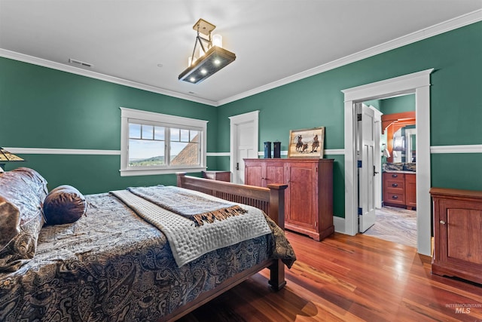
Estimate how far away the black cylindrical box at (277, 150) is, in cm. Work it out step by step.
Edges: (277, 141), (277, 158)
Physical size: about 30.2 cm
Size in pixels = 158 - 141 = 17 px
Focal length: about 210 px
Distance = focal length * physical size / size in pixels = 210 * 30.2 / 17 = 373.1 cm
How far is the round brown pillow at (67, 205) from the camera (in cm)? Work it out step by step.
Edges: (43, 205), (87, 205)
Physical size: about 30.9 cm
Size in pixels = 87 - 43 = 44 px
Distance = focal length * physical size / size in pixels = 210 * 30.9 / 44 = 147.5 cm
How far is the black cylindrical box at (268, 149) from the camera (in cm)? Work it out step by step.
Edges: (267, 141), (267, 158)
Physical size: about 30.1 cm
Size in pixels = 158 - 141 = 17 px
Distance = focal length * physical size / size in pixels = 210 * 30.1 / 17 = 371.8 cm
